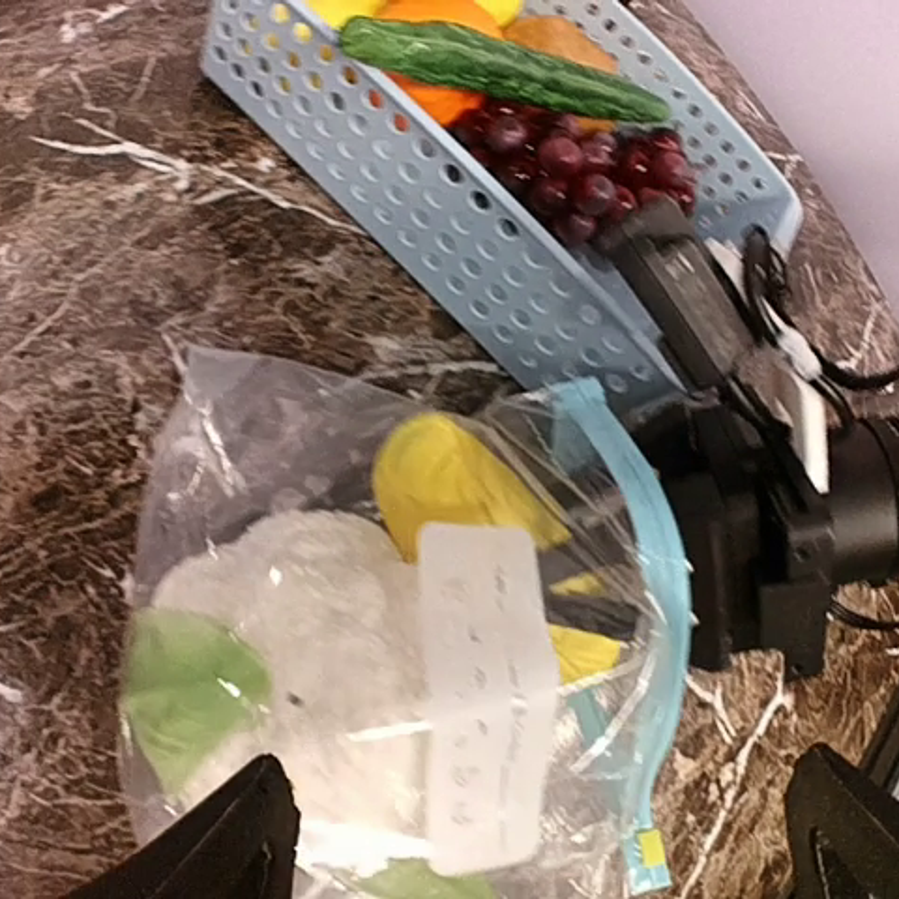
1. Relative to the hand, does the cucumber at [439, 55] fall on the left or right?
left
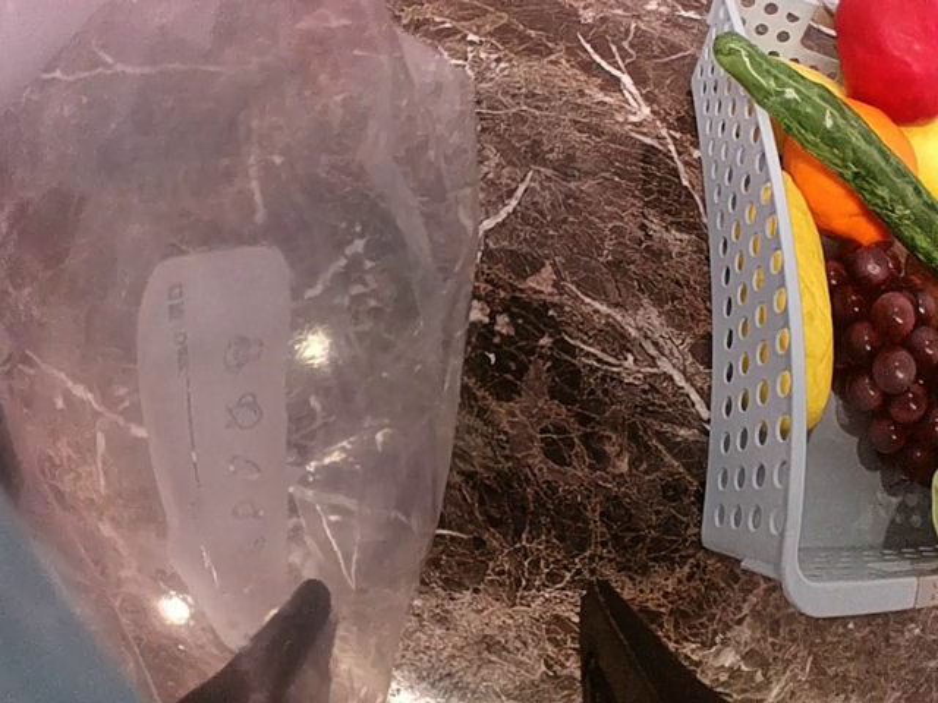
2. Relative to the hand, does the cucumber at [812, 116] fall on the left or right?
right
